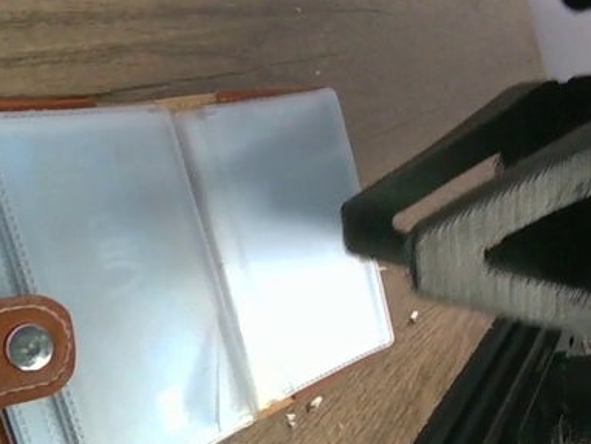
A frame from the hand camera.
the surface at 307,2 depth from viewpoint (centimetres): 27.5
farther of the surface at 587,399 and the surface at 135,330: surface at 587,399
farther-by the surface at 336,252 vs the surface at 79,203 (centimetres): 5.9
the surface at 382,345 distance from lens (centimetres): 21.7
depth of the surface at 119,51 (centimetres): 18.5
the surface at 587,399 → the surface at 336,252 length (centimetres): 27.3
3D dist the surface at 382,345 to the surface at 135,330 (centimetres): 9.8
